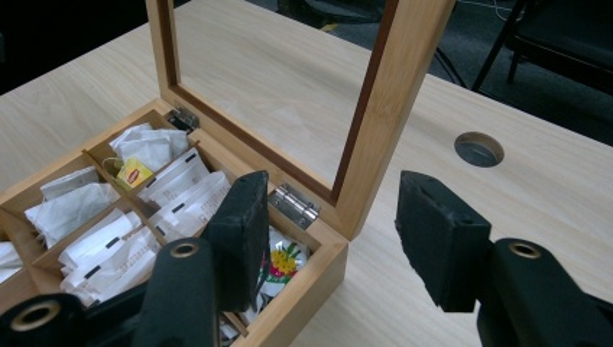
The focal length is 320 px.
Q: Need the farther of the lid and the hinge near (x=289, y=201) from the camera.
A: The hinge.
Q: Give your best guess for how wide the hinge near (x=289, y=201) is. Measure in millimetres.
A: 18 mm.
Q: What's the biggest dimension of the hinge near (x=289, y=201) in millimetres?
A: 38 mm.
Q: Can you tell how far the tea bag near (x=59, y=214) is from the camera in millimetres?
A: 226 mm.
